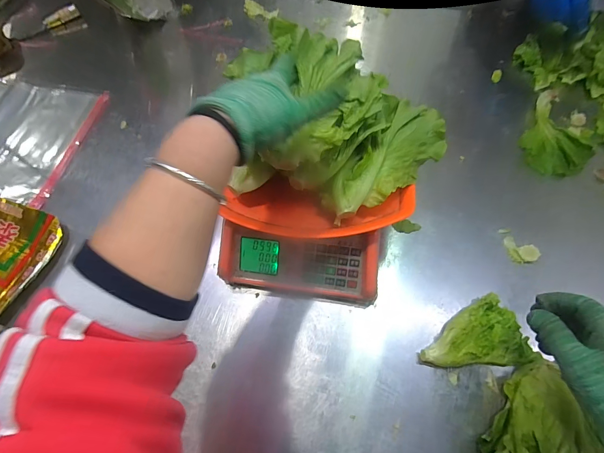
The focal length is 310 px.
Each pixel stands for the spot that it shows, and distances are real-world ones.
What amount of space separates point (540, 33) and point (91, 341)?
2.958ft

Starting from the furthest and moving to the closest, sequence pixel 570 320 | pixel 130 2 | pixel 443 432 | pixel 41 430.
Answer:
pixel 130 2
pixel 443 432
pixel 570 320
pixel 41 430

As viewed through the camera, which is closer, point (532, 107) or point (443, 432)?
point (443, 432)

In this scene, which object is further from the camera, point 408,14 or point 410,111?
point 408,14

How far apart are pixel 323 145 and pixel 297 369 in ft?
1.017

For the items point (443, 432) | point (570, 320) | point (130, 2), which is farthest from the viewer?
point (130, 2)

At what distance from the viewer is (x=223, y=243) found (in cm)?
46.1

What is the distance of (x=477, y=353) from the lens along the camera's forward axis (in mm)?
402

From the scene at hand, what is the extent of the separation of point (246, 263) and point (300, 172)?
0.176 meters

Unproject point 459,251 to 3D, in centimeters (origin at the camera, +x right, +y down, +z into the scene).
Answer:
(25.0, 3.9, 49.7)

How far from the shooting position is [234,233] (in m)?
0.459

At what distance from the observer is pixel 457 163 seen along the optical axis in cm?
55.4

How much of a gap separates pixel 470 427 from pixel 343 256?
0.270 metres

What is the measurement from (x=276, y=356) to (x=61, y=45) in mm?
964

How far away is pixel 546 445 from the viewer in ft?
1.103

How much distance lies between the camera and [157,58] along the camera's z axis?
854 mm

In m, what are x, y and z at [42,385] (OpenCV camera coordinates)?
(-0.134, 0.082, 0.162)

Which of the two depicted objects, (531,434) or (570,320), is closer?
(570,320)

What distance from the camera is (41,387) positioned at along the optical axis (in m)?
0.161

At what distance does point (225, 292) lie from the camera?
500 millimetres

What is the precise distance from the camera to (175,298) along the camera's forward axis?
21.8 cm

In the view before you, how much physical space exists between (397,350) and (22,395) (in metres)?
0.411

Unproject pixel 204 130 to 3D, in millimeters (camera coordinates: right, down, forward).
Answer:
(-69, -68, 222)
